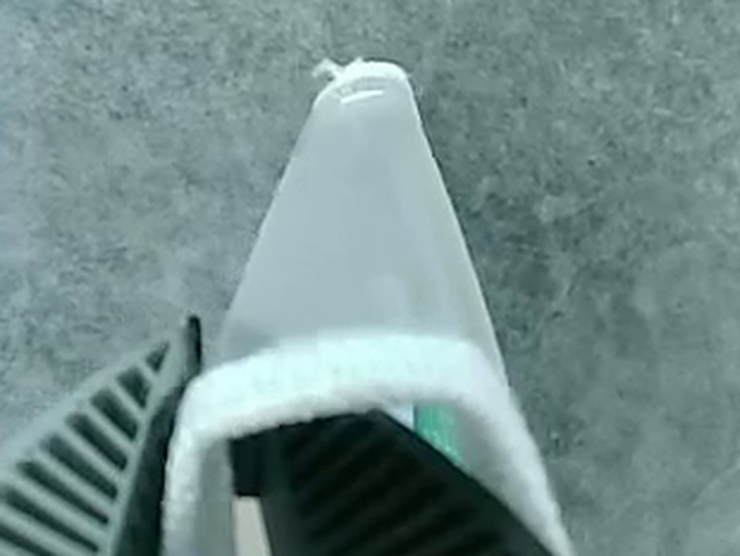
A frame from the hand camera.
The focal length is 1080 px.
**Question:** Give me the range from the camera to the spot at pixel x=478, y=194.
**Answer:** 29.4 centimetres.

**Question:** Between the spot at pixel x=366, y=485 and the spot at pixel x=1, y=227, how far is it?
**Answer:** 18.1 centimetres.

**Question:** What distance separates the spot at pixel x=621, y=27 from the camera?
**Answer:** 30.4 centimetres.

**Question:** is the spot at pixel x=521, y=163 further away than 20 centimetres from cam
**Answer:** Yes.

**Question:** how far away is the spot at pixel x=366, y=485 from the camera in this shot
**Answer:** 10.5 centimetres.

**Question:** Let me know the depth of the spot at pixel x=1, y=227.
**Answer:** 25.8 centimetres.

